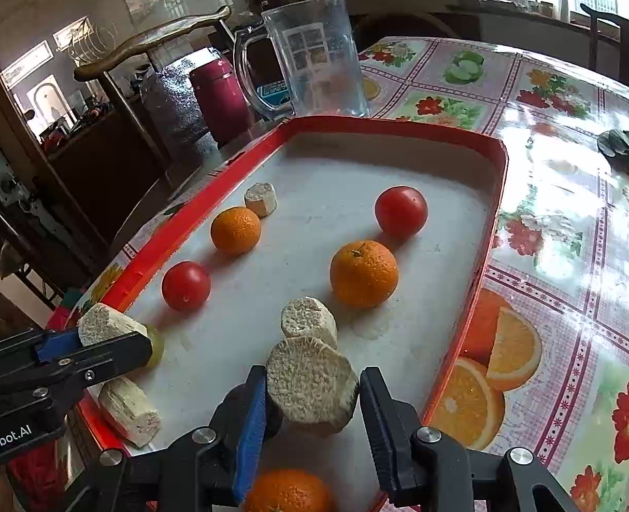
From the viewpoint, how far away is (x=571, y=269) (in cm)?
14.8

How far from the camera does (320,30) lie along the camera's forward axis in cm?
24.2

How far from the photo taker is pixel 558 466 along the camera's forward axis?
84 mm

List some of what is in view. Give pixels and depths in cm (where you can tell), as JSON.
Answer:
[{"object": "floral counter", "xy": [615, 258]}, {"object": "orange", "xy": [288, 509], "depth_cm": 8.0}]

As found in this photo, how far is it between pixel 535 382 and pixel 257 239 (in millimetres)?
187

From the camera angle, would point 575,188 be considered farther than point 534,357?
Yes

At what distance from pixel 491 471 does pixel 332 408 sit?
2.20 inches

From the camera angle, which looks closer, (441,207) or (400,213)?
(400,213)

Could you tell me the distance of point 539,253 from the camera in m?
0.162

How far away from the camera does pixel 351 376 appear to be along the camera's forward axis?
0.105m

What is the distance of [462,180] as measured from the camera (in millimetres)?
219

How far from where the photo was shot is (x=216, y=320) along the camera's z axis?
0.183 meters

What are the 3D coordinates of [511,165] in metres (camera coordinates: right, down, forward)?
(0.166, -0.082, 0.227)

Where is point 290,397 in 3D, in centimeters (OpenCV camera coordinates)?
(-0.8, 4.8, 10.1)

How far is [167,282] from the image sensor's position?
0.592ft

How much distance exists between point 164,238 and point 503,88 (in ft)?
1.303

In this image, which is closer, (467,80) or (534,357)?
(534,357)

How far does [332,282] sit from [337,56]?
22.8cm
